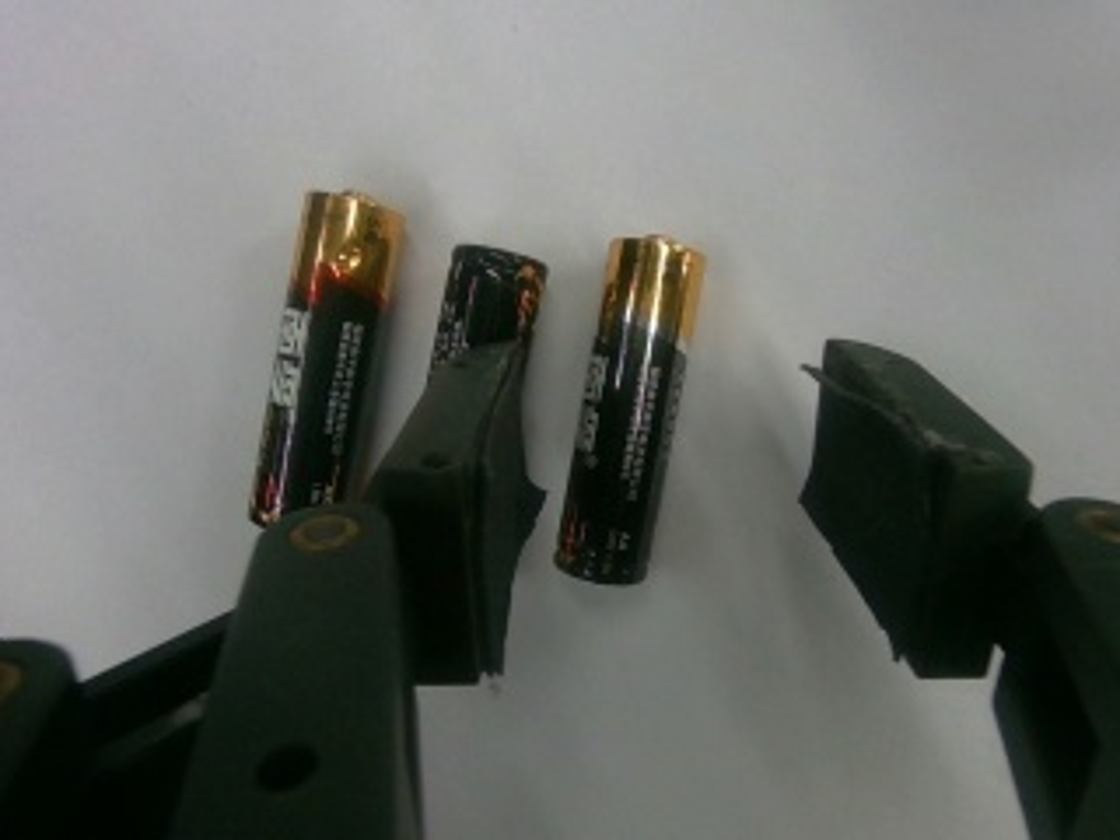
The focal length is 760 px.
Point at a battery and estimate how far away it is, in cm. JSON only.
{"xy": [656, 267], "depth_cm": 10.8}
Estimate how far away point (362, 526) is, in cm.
7.2
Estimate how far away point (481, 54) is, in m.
0.117
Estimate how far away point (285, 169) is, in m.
0.119
